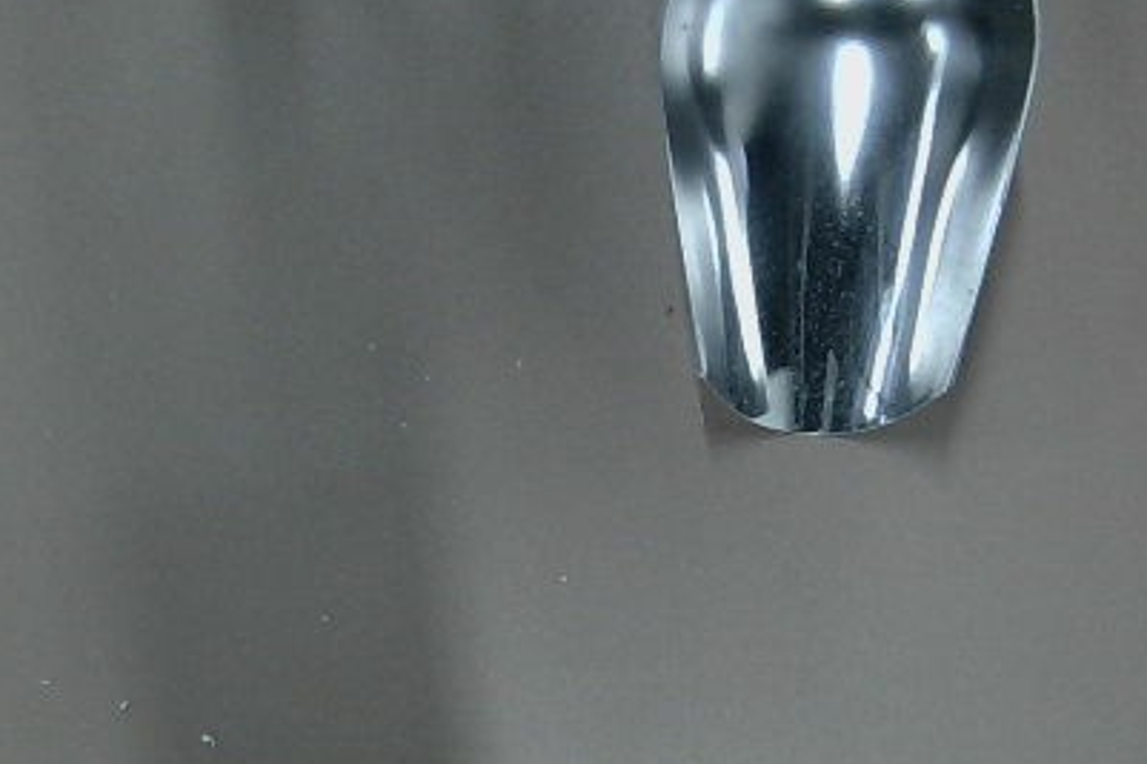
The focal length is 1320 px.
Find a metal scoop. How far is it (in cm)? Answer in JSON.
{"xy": [850, 18], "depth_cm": 34.8}
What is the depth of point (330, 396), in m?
0.38
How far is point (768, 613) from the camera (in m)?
0.38
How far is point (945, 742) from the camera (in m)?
0.38
